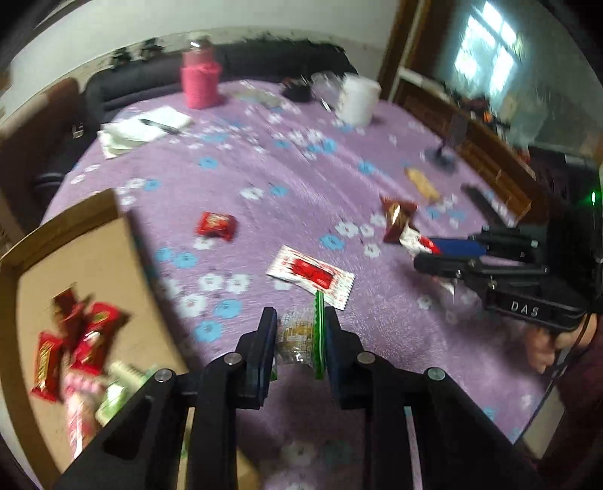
Question: From this vantage point, how far off is pixel (151, 216), in inches?
Answer: 9

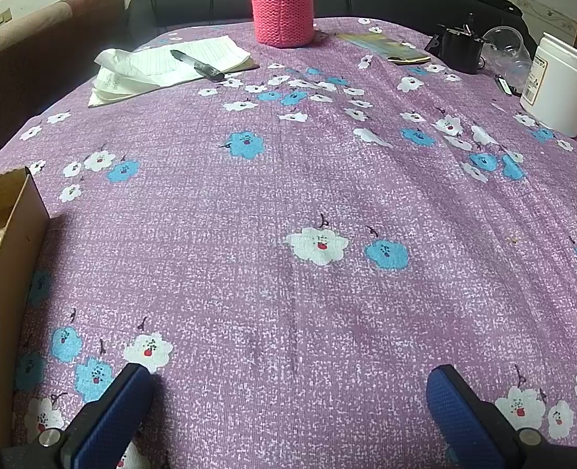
Question: From this vantage point, how far off is pixel (295, 197), in inches?
Answer: 7

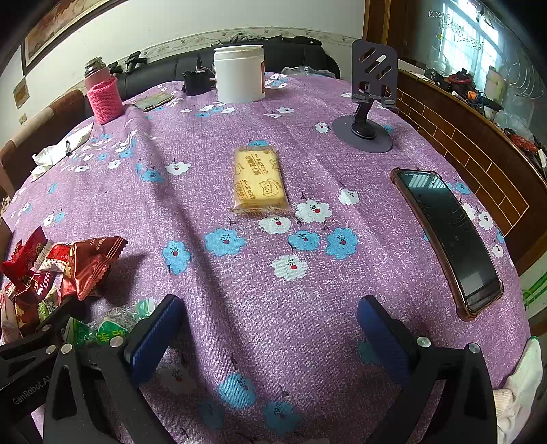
Question: From this vantage point, how far off is pixel (362, 153), in inches?
Answer: 8

